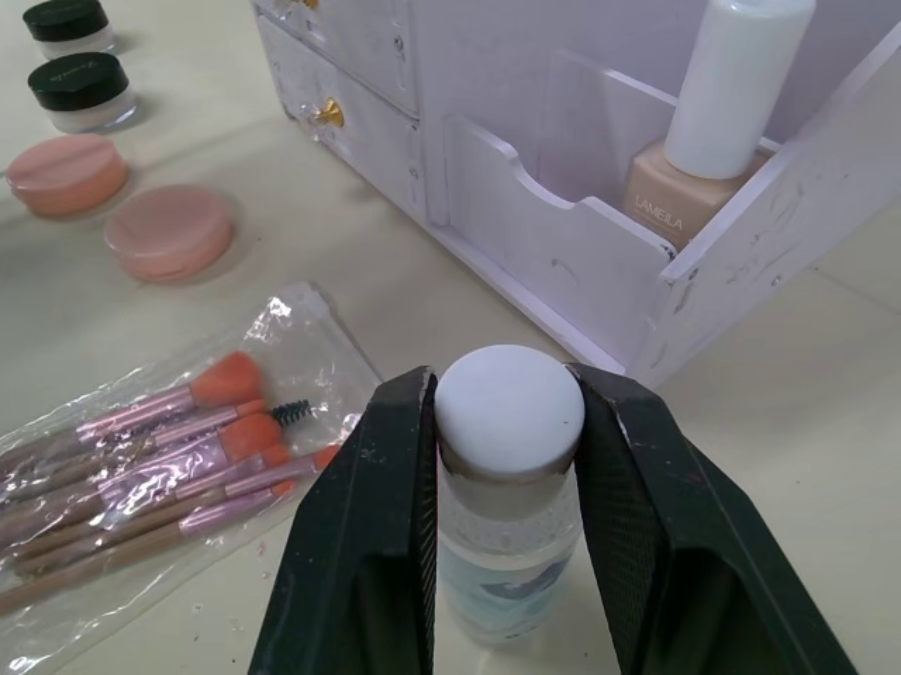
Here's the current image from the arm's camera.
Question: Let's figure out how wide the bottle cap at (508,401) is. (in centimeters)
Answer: About 2.1 cm

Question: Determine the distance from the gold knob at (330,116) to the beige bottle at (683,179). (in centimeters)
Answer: About 17.5 cm

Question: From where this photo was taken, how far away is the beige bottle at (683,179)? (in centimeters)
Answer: About 16.2 cm

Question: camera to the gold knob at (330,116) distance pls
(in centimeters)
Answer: About 26.7 cm

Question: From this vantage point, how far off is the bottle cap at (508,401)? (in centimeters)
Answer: About 8.6 cm

